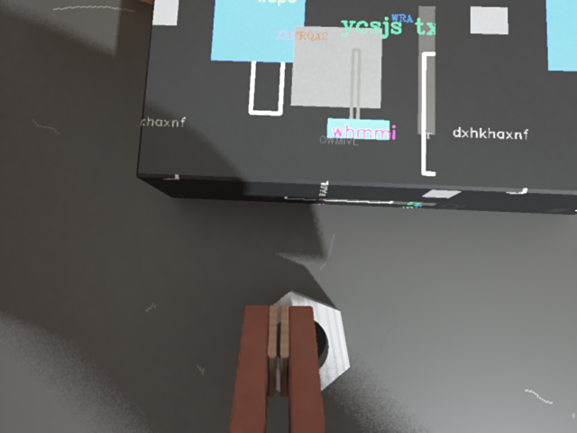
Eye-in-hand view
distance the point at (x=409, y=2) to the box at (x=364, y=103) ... 1 in.
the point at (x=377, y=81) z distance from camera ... 4 in.
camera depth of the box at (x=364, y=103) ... 4 in.
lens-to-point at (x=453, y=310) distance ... 5 in.
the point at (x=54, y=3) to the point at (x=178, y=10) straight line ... 3 in.
